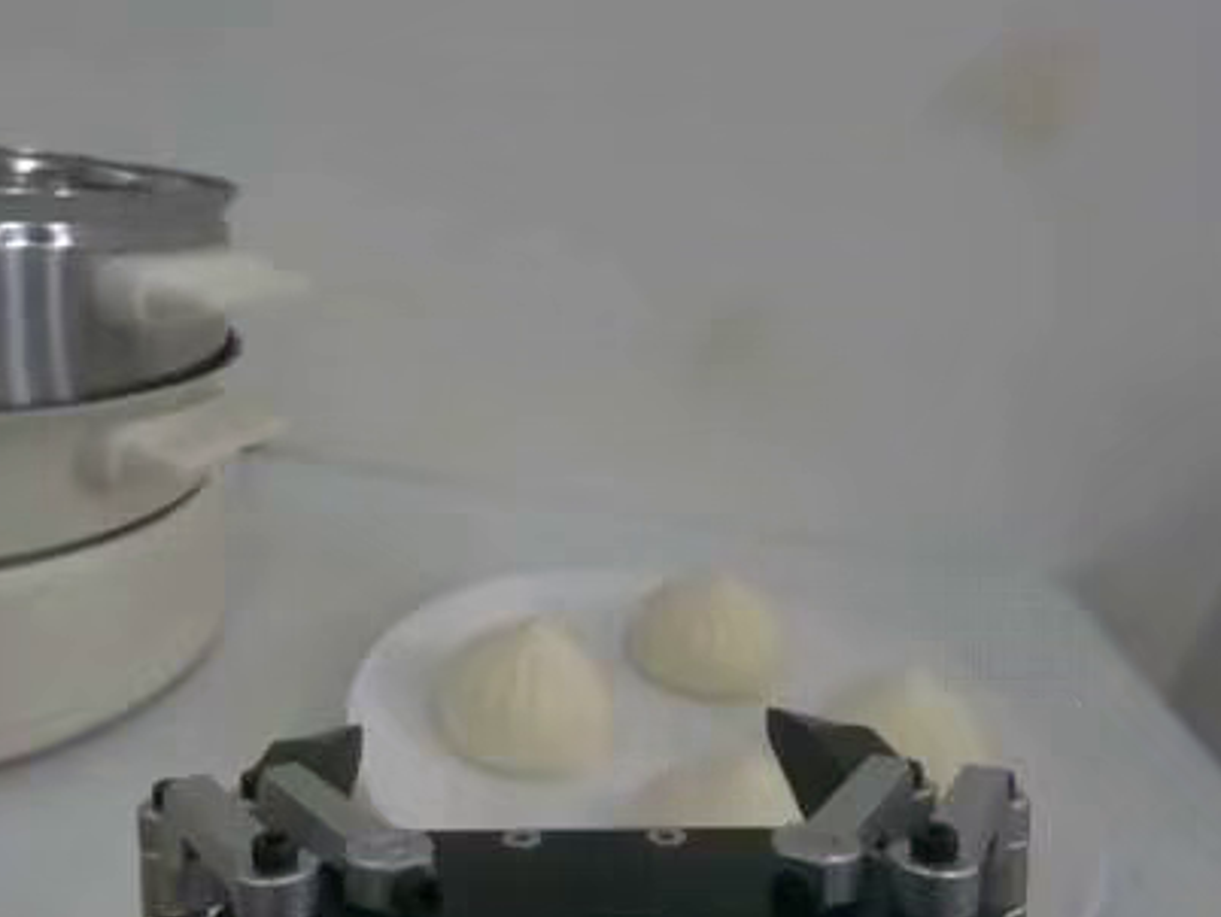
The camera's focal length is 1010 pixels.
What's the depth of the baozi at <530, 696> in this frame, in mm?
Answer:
442 mm.
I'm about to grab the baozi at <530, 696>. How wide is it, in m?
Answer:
0.079 m.
